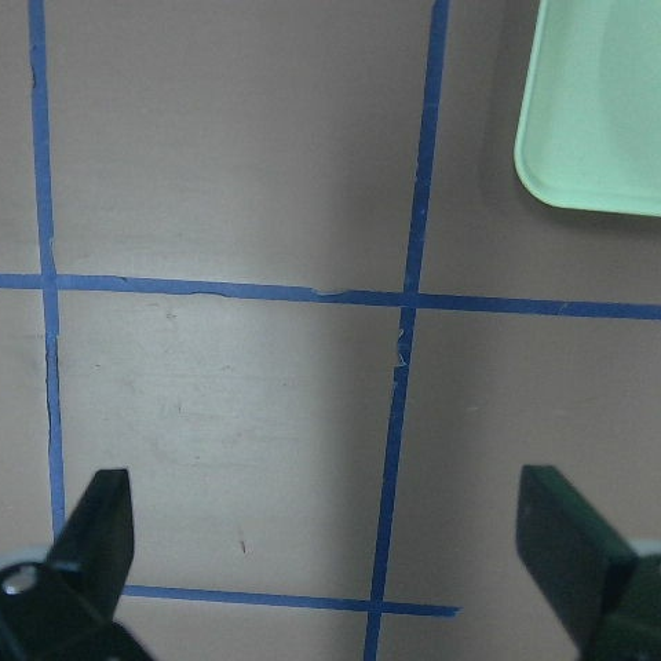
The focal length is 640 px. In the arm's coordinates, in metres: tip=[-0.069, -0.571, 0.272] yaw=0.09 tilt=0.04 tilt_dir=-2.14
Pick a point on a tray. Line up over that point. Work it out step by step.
Tray: at (613, 116)
Where the gripper would land: (313, 290)
Gap right in the image: about 0.182 m
Gap up in the image: about 0.105 m
Image right, in the arm's axes = (cos(yaw), sin(yaw)) = (cos(0.09), sin(0.09)) = (0.996, 0.090)
Image up, in the arm's axes = (-sin(yaw), cos(yaw)) = (-0.090, 0.996)
Move = gap right * image right + gap up * image up = 0.182 * (0.996, 0.090) + 0.105 * (-0.090, 0.996) = (0.172, 0.121) m
Goal = tip + move = (-0.069, -0.571) + (0.172, 0.121) = (0.103, -0.450) m
Distance to move = sqrt(0.172^2 + 0.121^2) = 0.210 m
Lined up already (within 0.02 m)? 0.210 >= 0.02, so no
